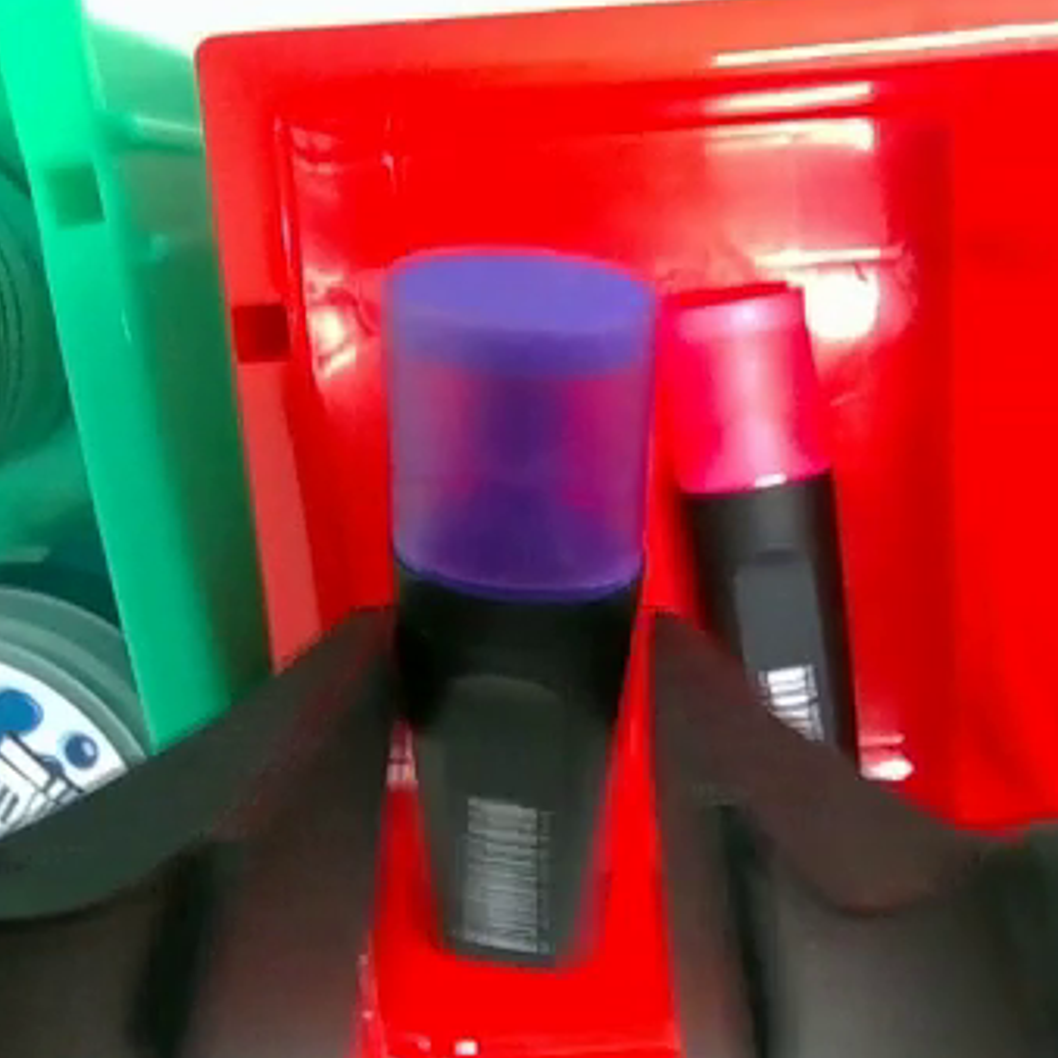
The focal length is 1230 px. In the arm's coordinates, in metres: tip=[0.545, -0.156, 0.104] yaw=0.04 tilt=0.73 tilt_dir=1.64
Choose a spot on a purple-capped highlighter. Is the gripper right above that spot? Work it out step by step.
Purple-capped highlighter: pixel (519, 454)
Going straight down, the gripper lands at: (511, 634)
Error right in the picture ≈ 0.003 m
Error up in the picture ≈ 0.025 m
Picture right, in the arm's axes = (cos(yaw), sin(yaw)) = (cos(0.04), sin(0.04)) = (0.999, 0.040)
Picture up, in the arm's axes = (-sin(yaw), cos(yaw)) = (-0.040, 0.999)
Move = error right * picture right + error up * picture up = 0.003 * (0.999, 0.040) + 0.025 * (-0.040, 0.999) = (0.002, 0.025) m
Goal = tip + move = (0.545, -0.156) + (0.002, 0.025) = (0.547, -0.131) m
Length of the move = sqrt(0.002^2 + 0.025^2) = 0.025 m
Lined up (within 0.02 m)? 0.025 >= 0.02, so no
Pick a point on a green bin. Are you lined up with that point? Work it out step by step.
Green bin: pixel (26, 45)
Going straight down, the gripper lands at: (511, 634)
Error right in the picture ≈ -0.055 m
Error up in the picture ≈ 0.070 m
Picture right, in the arm's axes = (cos(yaw), sin(yaw)) = (cos(0.04), sin(0.04)) = (0.999, 0.040)
Picture up, in the arm's axes = (-sin(yaw), cos(yaw)) = (-0.040, 0.999)
Move = error right * picture right + error up * picture up = -0.055 * (0.999, 0.040) + 0.070 * (-0.040, 0.999) = (-0.058, 0.068) m
Goal = tip + move = (0.545, -0.156) + (-0.058, 0.068) = (0.487, -0.088) m
Length of the move = sqrt((-0.058)^2 + 0.068^2) = 0.089 m
Lined up (within 0.02 m)? 0.089 >= 0.02, so no
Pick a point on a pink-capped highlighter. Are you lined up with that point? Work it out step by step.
Pink-capped highlighter: pixel (759, 510)
Going straight down, the gripper lands at: (511, 634)
Error right in the picture ≈ 0.038 m
Error up in the picture ≈ 0.004 m
Picture right, in the arm's axes = (cos(yaw), sin(yaw)) = (cos(0.04), sin(0.04)) = (0.999, 0.040)
Picture up, in the arm's axes = (-sin(yaw), cos(yaw)) = (-0.040, 0.999)
Move = error right * picture right + error up * picture up = 0.038 * (0.999, 0.040) + 0.004 * (-0.040, 0.999) = (0.038, 0.006) m
Goal = tip + move = (0.545, -0.156) + (0.038, 0.006) = (0.583, -0.150) m
Length of the move = sqrt(0.038^2 + 0.006^2) = 0.038 m
Lined up (within 0.02 m)? 0.038 >= 0.02, so no
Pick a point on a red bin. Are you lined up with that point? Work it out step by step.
Red bin: pixel (1028, 360)
Going straight down, the gripper lands at: (511, 634)
Error right in the picture ≈ 0.074 m
Error up in the picture ≈ 0.031 m
Picture right, in the arm's axes = (cos(yaw), sin(yaw)) = (cos(0.04), sin(0.04)) = (0.999, 0.040)
Picture up, in the arm's axes = (-sin(yaw), cos(yaw)) = (-0.040, 0.999)
Move = error right * picture right + error up * picture up = 0.074 * (0.999, 0.040) + 0.031 * (-0.040, 0.999) = (0.073, 0.034) m
Goal = tip + move = (0.545, -0.156) + (0.073, 0.034) = (0.618, -0.122) m
Length of the move = sqrt(0.073^2 + 0.034^2) = 0.081 m
Lined up (within 0.02 m)? 0.081 >= 0.02, so no
